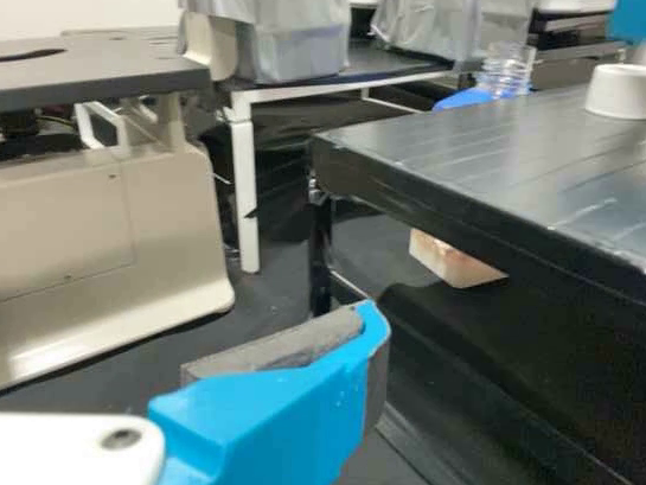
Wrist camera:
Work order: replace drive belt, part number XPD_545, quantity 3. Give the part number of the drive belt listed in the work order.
The drive belt's part number is XPD_545.

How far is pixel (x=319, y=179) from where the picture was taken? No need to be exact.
28 centimeters

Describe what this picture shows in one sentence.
A blue gripper finger with a grey pad reaches into a room with black-covered surfaces, a beige machine base and a white-legged table holding plastic-covered items.

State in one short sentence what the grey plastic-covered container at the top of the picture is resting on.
It is resting on a dark-topped table with white legs.

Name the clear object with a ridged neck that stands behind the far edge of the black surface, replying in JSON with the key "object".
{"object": "bottle"}

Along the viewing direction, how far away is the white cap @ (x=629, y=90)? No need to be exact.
32 centimeters

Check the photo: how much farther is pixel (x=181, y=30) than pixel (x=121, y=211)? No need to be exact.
8 centimeters

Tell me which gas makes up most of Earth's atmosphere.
Nitrogen makes up most of Earth's atmosphere.

